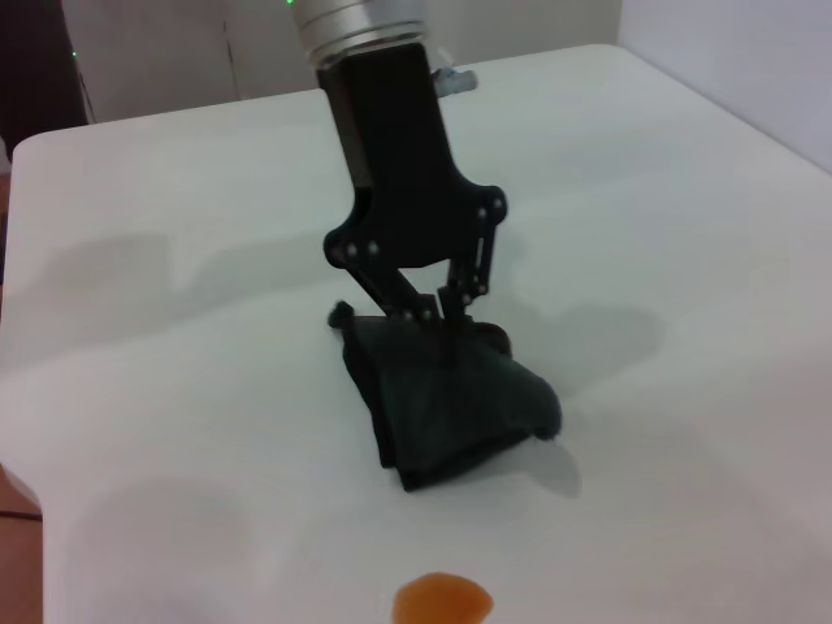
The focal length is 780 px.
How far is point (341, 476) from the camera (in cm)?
38.2
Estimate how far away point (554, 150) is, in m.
0.653
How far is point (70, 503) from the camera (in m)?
0.371
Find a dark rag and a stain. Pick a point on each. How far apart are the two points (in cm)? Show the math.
Dark rag: at (449, 397), depth ≈ 38.4 cm
Stain: at (437, 598), depth ≈ 33.0 cm
Gap in the image plane ≈ 7.9 cm
Depth gap = 38.4 - 33.0 = 5.4 cm
Distance = √(gap in the image plane² + depth gap²) = √(7.9² + 5.4²) = 9.6 cm
